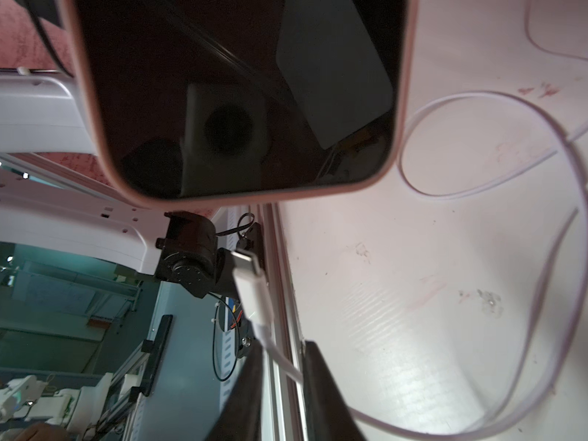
Operator: Find the depth of the spot at pixel (535,111). [metres] Round it. Just the number.
Robot: 0.19
Operator: What's the distance between the spot at pixel (535,111) and the spot at pixel (523,210)? [metres] Round it. Just the number.
Robot: 0.07
Operator: Is the spot at pixel (247,236) further back in the scene than the spot at pixel (239,337)?
Robot: Yes.
Operator: Please give distance of the spot at pixel (239,337) from the spot at pixel (290,419). [metres] Round it. Just the number.
Robot: 0.12
